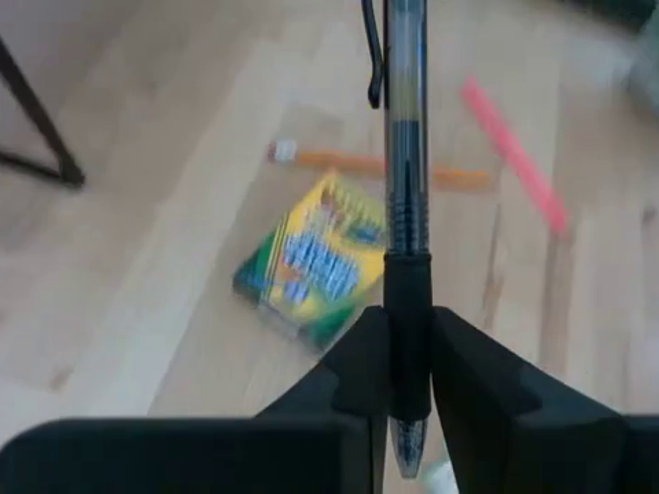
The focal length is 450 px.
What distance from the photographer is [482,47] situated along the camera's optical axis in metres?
0.43

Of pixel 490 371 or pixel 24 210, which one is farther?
pixel 24 210

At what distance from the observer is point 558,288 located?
333 mm

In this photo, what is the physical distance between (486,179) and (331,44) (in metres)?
0.18

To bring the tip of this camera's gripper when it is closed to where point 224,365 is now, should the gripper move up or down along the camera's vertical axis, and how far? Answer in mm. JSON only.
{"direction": "down", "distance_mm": 51}

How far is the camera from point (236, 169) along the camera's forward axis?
33.0 cm

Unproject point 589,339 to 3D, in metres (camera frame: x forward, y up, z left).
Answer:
(0.320, -0.071, -0.198)

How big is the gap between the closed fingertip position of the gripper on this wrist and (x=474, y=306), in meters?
0.23

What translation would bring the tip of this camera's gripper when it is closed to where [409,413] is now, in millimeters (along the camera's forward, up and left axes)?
(-10, -17, 2)

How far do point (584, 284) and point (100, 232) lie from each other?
35.4 centimetres

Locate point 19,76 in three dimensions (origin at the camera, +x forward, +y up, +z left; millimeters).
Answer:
(220, 80, 143)

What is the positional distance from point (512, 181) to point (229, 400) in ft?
0.92

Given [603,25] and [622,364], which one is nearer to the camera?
[622,364]

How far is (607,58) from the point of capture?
0.46 meters

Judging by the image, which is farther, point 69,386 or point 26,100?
point 69,386

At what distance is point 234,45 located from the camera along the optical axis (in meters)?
0.38

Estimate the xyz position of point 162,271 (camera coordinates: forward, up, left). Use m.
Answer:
(0.291, -0.015, 0.104)

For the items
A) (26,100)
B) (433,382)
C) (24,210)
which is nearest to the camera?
(433,382)

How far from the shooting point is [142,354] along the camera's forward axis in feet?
0.88

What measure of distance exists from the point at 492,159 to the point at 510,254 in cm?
9.0

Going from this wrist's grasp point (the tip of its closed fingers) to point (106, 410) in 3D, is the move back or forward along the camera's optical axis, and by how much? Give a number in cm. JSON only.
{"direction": "forward", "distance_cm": 14.6}

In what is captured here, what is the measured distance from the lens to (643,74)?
0.42 metres

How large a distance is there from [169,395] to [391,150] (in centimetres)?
22.2

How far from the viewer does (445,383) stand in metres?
0.09

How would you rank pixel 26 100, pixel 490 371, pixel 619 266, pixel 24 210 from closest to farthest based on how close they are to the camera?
pixel 490 371
pixel 26 100
pixel 24 210
pixel 619 266

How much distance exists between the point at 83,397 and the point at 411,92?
0.819 feet

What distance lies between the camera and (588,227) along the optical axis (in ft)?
1.19
